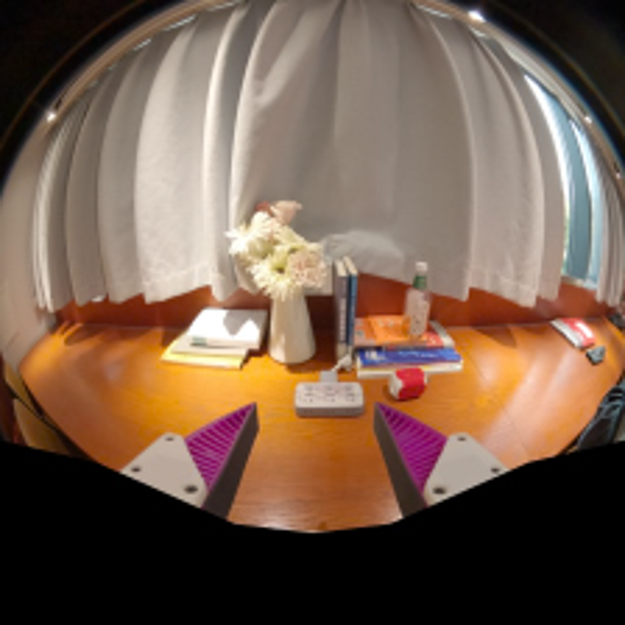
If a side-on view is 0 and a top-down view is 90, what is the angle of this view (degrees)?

26

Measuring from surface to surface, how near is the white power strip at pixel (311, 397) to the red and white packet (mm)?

70

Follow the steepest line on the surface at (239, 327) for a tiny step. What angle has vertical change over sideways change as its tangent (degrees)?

9

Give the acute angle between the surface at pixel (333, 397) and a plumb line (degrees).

89

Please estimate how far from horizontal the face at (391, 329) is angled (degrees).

1

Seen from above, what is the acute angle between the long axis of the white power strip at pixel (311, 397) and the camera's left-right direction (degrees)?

3

